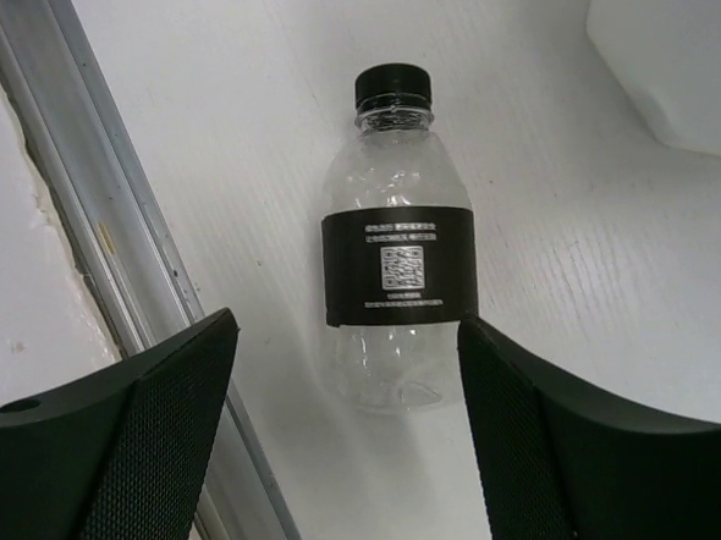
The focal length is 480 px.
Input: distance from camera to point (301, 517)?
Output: I'd say 23.8 cm.
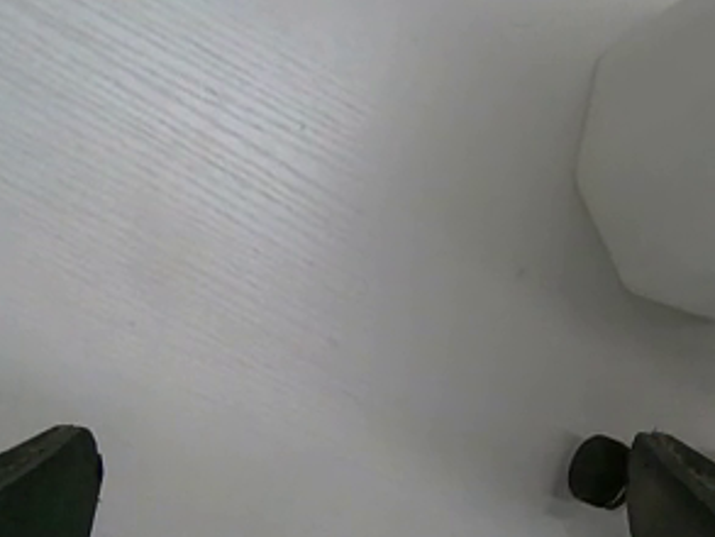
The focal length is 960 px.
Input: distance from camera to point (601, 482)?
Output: I'd say 41.8 cm.
